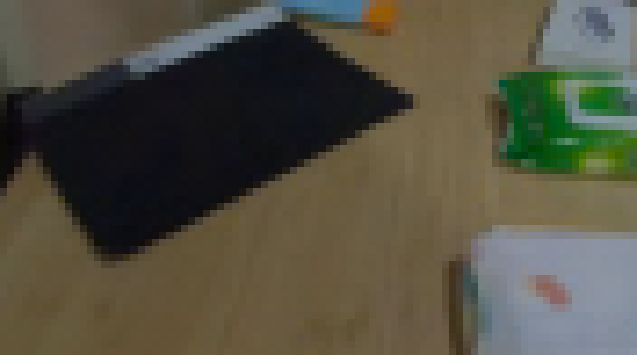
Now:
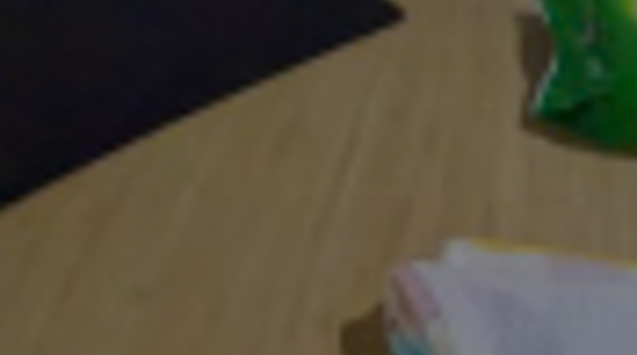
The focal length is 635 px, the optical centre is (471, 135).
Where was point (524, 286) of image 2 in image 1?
[506, 237]
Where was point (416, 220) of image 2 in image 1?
[443, 214]
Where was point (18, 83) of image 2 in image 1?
[172, 149]
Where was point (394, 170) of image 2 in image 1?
[427, 190]
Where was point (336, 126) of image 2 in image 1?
[389, 169]
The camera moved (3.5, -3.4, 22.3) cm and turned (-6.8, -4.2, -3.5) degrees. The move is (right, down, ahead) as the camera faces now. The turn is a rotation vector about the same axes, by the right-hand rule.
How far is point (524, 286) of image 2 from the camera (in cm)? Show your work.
In image 1: (506, 237)
Lens distortion: small
Without the rotation = (506, 237) rotated by (6.8, 4.2, 3.5) degrees = (548, 165)
Parallax in y = 165 - 286 = -121 px
Pixels from centre = 165 - 135 = 30 px
Depth = (focal length × move down - pixels from centre × move ahead) / parallax = (635 × (-3.4) - 30 × 22.3) / (-121) = (-2159 - 669) / (-121) = -2828 / (-121) = 23.4 cm
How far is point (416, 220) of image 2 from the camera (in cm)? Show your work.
In image 1: (443, 214)
Lens distortion: small
Without the rotation = (443, 214) rotated by (6.8, 4.2, 3.5) degrees = (487, 138)
Parallax in y = 138 - 220 = -82 px
Pixels from centre = 138 - 135 = 3 px
Depth = (focal length × move down - pixels from centre × move ahead) / parallax = (635 × (-3.4) - 3 × 22.3) / (-82) = (-2159 - 66.9) / (-82) = -2225.9 / (-82) = 27.1 cm
